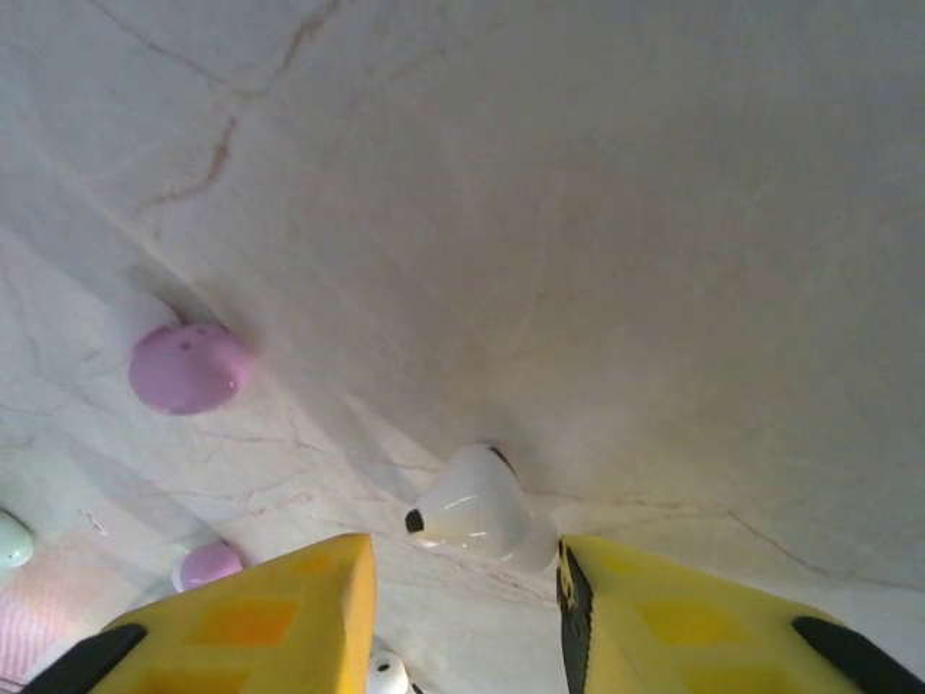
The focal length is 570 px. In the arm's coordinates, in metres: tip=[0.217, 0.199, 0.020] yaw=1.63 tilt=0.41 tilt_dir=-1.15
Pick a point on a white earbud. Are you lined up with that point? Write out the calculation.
White earbud: pixel (470, 502)
Where the gripper would land: (467, 557)
Error right in the picture: about 0.000 m
Error up in the picture: about 0.011 m
Picture right, in the arm's axes = (cos(yaw), sin(yaw)) = (cos(1.63), sin(1.63)) = (-0.059, 0.998)
Picture up, in the arm's axes = (-sin(yaw), cos(yaw)) = (-0.998, -0.059)
Move = error right * picture right + error up * picture up = 0.000 * (-0.059, 0.998) + 0.011 * (-0.998, -0.059) = (-0.011, -0.001) m
Goal = tip + move = (0.217, 0.199) + (-0.011, -0.001) = (0.206, 0.198) m
Distance to move = sqrt((-0.011)^2 + (-0.001)^2) = 0.011 m
Lined up (within 0.02 m)? 0.011 < 0.02, so yes
